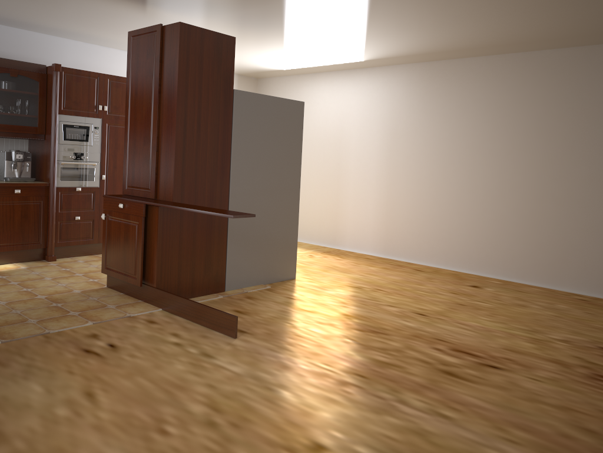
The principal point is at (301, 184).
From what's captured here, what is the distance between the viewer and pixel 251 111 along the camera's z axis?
4622 millimetres

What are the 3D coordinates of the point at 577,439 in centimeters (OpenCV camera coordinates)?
(123, 113, 231)

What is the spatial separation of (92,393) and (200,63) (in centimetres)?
258

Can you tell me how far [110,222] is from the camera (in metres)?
4.34

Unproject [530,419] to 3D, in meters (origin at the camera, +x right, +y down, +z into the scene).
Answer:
(1.09, 1.11, 2.47)

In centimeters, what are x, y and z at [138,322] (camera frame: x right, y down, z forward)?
(-113, 95, 362)

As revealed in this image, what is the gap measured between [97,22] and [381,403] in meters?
4.48

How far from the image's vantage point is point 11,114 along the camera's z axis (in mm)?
5209

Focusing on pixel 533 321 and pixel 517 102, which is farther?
pixel 517 102

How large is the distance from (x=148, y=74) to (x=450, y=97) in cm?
352

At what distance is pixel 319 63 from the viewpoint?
6785 mm

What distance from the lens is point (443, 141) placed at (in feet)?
20.2

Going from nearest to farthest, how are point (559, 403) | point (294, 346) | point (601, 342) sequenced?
1. point (559, 403)
2. point (294, 346)
3. point (601, 342)

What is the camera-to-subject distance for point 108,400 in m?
2.45

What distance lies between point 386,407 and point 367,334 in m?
1.09

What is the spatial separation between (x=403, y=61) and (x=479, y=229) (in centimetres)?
220

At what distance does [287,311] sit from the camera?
4069 millimetres

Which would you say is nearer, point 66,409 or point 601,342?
point 66,409

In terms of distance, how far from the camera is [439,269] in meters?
6.04

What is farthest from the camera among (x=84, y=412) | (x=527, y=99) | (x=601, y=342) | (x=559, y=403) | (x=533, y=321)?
(x=527, y=99)

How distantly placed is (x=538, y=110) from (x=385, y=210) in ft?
7.15

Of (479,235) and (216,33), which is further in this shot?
(479,235)

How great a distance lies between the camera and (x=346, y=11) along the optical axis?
4.40m
